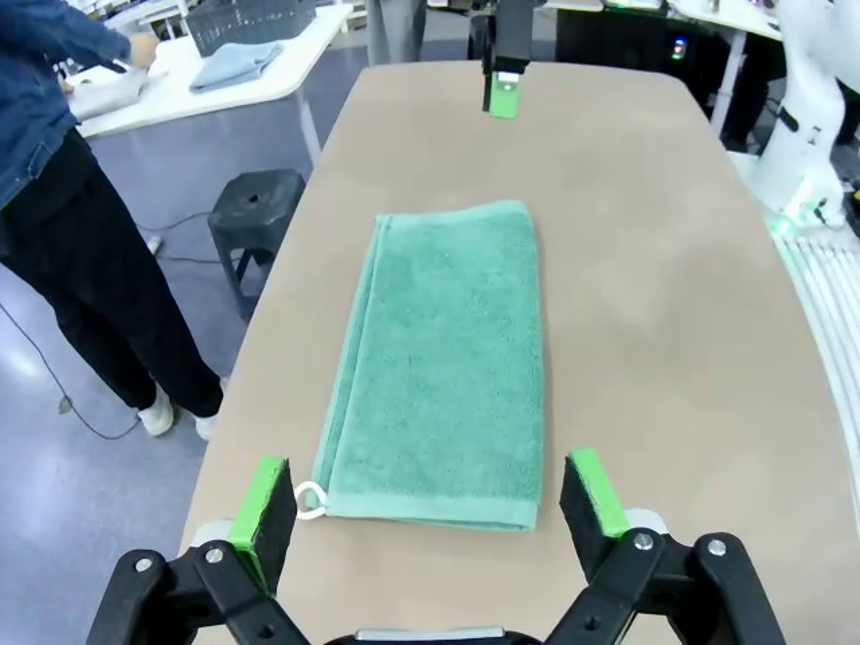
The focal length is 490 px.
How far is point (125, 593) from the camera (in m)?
0.073
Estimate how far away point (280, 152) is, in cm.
228.7
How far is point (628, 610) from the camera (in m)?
0.074
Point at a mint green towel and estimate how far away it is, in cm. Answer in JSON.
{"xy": [449, 356], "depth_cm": 43.2}
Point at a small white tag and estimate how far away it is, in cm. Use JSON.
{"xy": [309, 501], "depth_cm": 36.3}
